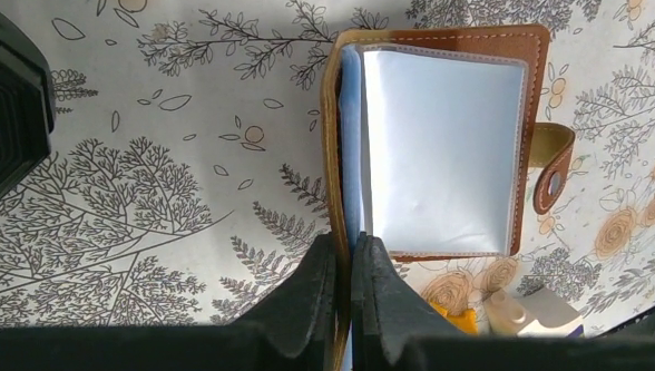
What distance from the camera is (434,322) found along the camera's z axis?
3.13 inches

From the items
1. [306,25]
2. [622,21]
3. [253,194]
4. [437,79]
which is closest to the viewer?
[437,79]

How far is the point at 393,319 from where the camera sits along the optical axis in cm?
8.0

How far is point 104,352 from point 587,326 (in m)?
0.417

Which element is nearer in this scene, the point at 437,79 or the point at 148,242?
the point at 437,79

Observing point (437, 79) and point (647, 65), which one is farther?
point (647, 65)

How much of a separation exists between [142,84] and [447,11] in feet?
0.411

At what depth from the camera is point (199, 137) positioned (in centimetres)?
18.2

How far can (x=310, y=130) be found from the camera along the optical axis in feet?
0.654

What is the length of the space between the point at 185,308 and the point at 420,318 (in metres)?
0.155

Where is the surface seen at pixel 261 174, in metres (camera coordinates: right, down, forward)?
(-0.027, -0.005, 0.199)

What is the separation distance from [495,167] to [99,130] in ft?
0.453

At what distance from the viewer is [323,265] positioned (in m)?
0.111

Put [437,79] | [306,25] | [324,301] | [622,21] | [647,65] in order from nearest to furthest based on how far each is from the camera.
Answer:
1. [324,301]
2. [437,79]
3. [306,25]
4. [622,21]
5. [647,65]

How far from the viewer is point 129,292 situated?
7.81 inches

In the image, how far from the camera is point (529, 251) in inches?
11.65

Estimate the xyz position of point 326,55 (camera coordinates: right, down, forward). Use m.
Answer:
(0.000, -0.051, 0.188)

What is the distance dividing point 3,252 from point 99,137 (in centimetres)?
5.3

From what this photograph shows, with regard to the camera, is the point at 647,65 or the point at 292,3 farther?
the point at 647,65

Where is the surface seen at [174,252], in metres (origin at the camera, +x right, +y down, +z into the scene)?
(-0.062, 0.027, 0.198)

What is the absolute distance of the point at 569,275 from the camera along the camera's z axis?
32.7 centimetres

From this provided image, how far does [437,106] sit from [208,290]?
0.127 metres

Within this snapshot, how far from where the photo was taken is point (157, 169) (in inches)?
7.14
